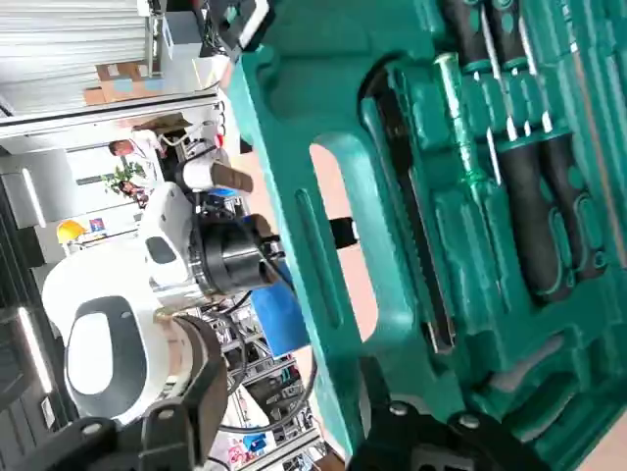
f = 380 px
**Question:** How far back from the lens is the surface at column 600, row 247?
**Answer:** 21.2 centimeters.

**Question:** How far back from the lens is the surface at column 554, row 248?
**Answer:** 19.7 centimeters.

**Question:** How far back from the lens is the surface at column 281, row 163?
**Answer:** 14.4 centimeters.

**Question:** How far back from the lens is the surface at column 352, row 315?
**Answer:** 15.4 centimeters.

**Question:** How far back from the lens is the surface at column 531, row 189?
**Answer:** 19.4 centimeters.

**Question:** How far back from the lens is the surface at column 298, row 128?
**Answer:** 15.1 centimeters.

